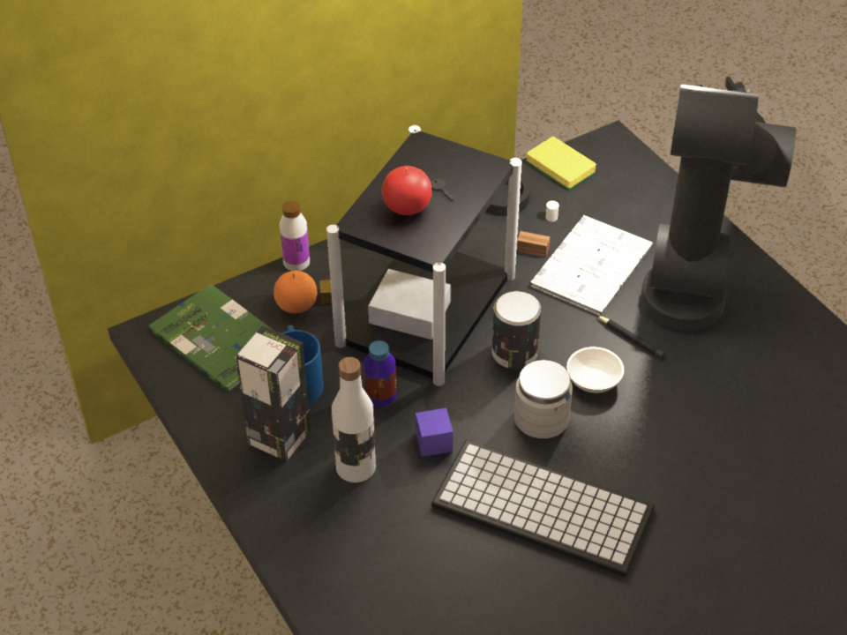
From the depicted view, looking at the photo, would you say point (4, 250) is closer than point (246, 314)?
No

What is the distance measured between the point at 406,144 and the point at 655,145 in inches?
62.39

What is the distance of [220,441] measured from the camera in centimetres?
221.5

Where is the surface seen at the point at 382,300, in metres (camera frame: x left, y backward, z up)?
(0.067, -2.340, 0.028)

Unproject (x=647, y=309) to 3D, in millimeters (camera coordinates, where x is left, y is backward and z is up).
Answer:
(-371, -2386, 14)

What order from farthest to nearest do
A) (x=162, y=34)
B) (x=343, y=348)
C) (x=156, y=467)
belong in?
(x=156, y=467)
(x=162, y=34)
(x=343, y=348)

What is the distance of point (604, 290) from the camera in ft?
7.94

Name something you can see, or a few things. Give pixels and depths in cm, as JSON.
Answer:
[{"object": "bowl", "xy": [595, 369], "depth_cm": 230.7}]

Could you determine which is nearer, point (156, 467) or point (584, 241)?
point (584, 241)

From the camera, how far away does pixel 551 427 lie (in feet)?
7.19

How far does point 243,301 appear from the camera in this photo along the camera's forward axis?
2.42 metres

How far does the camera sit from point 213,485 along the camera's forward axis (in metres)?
2.16

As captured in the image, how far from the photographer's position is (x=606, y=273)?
2.45 m

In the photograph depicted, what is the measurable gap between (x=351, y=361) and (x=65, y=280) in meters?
0.94

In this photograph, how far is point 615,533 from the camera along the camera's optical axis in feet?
6.80

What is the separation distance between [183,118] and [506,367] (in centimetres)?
80.0

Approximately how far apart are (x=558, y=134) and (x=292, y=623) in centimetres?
207.6

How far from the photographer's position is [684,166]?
219.4 cm
